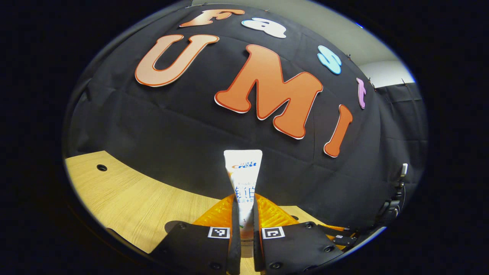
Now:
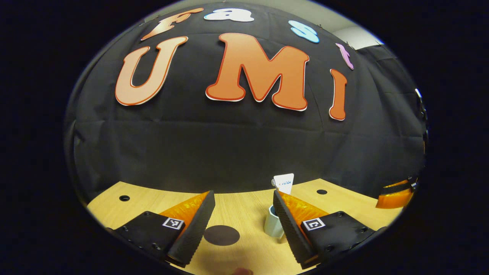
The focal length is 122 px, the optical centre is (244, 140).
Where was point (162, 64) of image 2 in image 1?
[187, 57]
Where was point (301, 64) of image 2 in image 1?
[312, 94]
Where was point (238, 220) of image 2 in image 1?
hidden
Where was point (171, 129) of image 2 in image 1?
[171, 120]
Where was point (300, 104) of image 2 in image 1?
[298, 132]
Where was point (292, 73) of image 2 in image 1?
[300, 100]
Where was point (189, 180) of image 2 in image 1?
[169, 172]
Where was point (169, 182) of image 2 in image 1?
[150, 168]
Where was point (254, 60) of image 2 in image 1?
[269, 79]
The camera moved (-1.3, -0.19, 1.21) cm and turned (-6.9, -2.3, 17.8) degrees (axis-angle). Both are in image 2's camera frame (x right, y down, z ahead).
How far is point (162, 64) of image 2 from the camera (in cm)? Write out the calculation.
Same point in image 1: (187, 57)
Lens distortion: too large to triangulate
Depth ≈ 25.8 cm
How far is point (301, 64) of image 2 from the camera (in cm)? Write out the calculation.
Same point in image 1: (312, 94)
Lens distortion: too large to triangulate
Depth ≈ 36.3 cm
